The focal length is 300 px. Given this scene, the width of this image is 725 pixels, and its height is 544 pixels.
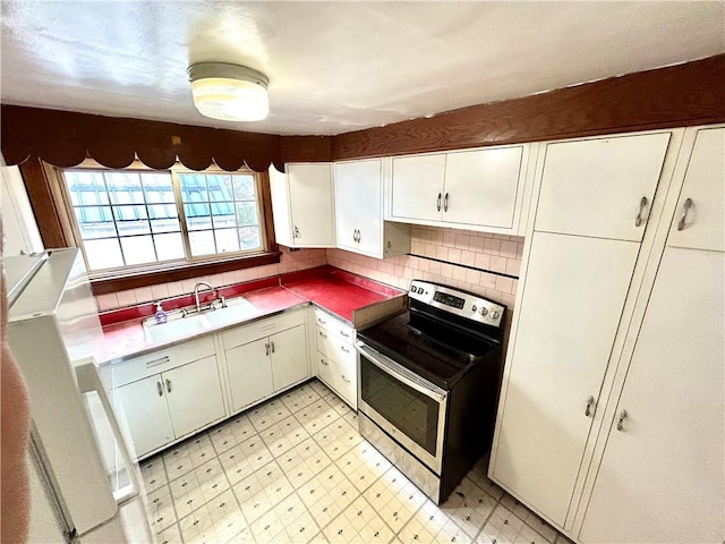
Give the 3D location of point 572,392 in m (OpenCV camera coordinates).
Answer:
(0.96, 0.55, 1.37)

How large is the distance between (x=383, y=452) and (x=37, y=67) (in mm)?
2500

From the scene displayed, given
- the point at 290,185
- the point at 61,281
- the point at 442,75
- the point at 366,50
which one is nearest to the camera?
the point at 61,281

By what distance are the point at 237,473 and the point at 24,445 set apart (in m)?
2.03

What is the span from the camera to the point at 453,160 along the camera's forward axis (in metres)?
1.62

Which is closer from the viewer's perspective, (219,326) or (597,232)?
(597,232)

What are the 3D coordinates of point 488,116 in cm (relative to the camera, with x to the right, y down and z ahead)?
(60, -74, 143)

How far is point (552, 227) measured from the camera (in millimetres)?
1302

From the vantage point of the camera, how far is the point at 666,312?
1073mm

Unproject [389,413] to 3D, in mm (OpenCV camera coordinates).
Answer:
(175, 926, 1968)

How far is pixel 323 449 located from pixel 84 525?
5.43ft

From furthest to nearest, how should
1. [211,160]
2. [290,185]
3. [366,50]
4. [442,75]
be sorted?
[290,185]
[211,160]
[442,75]
[366,50]

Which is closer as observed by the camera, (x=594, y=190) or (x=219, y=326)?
(x=594, y=190)

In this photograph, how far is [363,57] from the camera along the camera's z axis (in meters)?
0.89

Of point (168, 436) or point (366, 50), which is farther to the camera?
point (168, 436)

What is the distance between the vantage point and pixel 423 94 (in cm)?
128

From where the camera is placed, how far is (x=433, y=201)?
1761 millimetres

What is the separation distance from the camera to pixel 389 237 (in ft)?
7.11

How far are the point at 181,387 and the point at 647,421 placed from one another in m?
2.52

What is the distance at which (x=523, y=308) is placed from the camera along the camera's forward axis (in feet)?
4.82

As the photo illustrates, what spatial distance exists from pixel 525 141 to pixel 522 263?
21.7 inches

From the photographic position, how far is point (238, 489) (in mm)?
1885

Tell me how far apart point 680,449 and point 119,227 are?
3304mm
